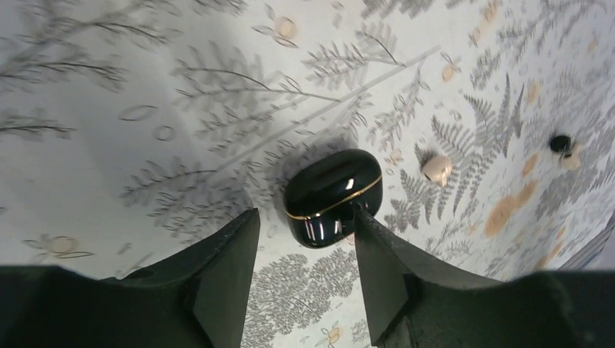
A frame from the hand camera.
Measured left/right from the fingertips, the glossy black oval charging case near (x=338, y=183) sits 1.6 centimeters right.
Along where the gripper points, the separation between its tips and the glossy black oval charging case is 1.0 centimeters.
